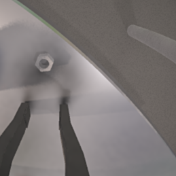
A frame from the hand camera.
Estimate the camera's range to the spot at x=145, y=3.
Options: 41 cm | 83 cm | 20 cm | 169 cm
83 cm
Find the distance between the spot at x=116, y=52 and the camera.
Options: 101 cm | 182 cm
101 cm
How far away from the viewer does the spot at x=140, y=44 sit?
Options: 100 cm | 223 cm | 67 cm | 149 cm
100 cm
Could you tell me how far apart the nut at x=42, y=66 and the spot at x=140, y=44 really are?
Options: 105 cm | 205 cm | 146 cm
105 cm
